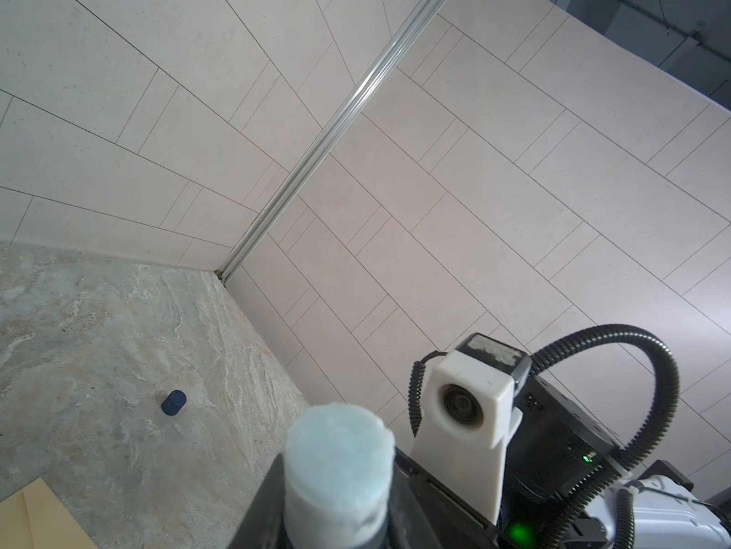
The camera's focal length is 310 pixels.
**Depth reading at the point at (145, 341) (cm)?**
47

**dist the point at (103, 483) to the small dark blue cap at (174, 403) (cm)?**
12

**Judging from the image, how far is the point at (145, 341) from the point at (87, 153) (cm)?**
29

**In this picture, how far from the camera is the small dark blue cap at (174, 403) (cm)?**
41

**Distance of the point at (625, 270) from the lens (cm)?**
65

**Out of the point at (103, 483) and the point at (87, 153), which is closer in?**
point at (103, 483)

